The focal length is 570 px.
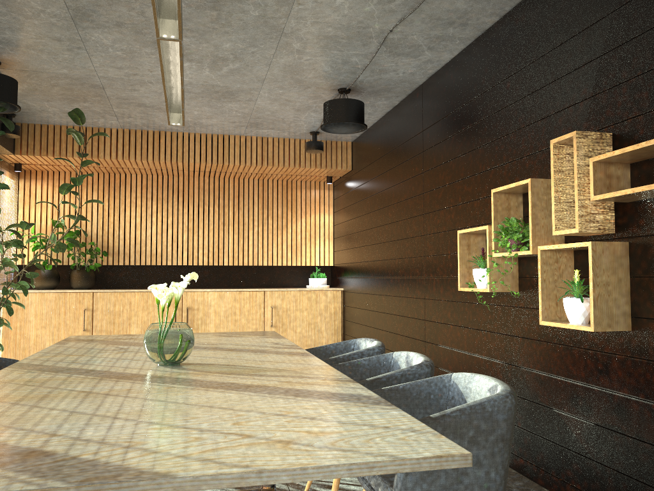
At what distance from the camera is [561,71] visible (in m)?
3.74

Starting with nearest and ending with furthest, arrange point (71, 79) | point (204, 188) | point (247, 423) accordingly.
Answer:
point (247, 423), point (71, 79), point (204, 188)

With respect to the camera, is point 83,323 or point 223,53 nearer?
point 223,53

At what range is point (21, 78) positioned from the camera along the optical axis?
19.2 ft

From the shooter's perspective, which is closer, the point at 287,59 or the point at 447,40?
the point at 447,40

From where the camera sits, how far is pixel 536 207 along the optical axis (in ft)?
12.0

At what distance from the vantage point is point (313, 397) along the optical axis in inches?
94.6

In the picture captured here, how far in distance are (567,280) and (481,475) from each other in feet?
4.55

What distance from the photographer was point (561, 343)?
12.2ft

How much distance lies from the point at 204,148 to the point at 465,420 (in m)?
6.45

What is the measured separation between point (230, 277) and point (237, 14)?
553 cm

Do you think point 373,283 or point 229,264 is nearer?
point 373,283

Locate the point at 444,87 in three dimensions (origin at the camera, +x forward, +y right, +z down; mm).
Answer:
(5465, 1137, -1519)

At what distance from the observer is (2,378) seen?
2892mm

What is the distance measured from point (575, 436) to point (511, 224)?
1.40 m

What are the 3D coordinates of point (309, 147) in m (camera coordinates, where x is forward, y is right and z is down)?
(7.92, -0.25, -1.37)

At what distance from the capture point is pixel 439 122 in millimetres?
5569

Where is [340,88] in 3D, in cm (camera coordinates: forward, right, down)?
(616, 15, -170)

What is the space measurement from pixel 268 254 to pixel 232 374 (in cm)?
640

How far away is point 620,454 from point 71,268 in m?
7.59

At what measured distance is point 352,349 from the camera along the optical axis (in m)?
4.77

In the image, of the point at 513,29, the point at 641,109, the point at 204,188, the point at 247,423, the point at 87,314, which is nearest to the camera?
the point at 247,423

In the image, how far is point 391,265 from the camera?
6.84 m
